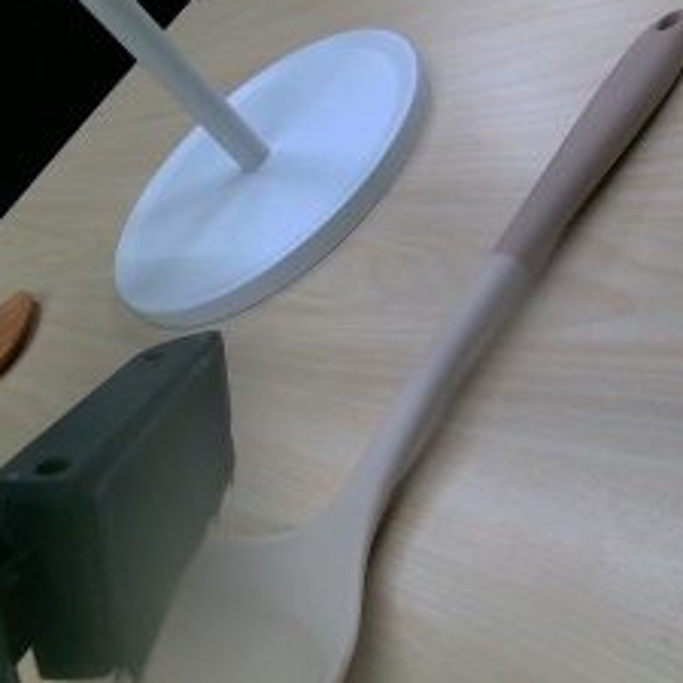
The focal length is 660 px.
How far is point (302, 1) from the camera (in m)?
0.519
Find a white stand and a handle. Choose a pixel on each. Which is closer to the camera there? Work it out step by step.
White stand: pixel (241, 217), depth ~ 33.6 cm
Handle: pixel (638, 86), depth ~ 23.3 cm
Depths: 23.3 < 33.6
Closer to the camera: handle
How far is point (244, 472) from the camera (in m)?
0.242
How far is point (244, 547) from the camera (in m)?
0.214
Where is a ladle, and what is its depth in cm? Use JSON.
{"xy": [262, 620], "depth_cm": 19.8}
